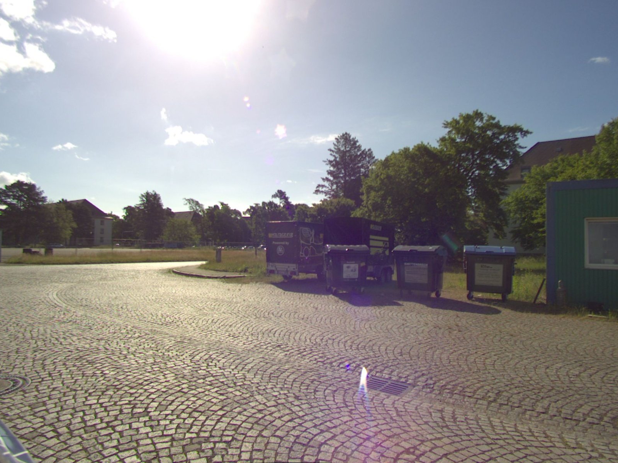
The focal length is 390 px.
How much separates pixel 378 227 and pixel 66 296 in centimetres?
1059

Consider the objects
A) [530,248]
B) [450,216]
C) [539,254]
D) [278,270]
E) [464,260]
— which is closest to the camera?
[464,260]

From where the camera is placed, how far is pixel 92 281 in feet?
49.3

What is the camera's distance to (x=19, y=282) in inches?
558

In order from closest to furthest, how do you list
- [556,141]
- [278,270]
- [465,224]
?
[278,270]
[465,224]
[556,141]

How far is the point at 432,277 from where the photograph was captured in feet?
34.1

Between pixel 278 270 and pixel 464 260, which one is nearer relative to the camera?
pixel 464 260

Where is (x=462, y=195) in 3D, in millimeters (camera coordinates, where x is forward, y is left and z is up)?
(36808, -14430, 3347)

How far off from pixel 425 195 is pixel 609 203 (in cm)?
2314

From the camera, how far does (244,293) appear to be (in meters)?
11.7

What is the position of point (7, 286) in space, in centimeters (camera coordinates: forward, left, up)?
(1282, 1031, -182)

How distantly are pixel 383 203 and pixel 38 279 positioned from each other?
79.2 ft

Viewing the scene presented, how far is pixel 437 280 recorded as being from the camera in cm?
1038

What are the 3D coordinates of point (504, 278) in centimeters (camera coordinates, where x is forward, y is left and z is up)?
(1027, -509, -119)

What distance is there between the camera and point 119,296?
1058 cm

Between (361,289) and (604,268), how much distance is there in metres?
5.72

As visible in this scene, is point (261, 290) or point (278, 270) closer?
point (261, 290)

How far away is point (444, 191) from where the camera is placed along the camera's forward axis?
94.3 feet

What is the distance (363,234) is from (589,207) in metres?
6.25

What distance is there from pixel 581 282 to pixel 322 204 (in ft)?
230

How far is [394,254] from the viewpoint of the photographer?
10941mm

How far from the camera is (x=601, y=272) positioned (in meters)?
9.10

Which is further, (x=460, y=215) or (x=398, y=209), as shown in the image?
(x=460, y=215)
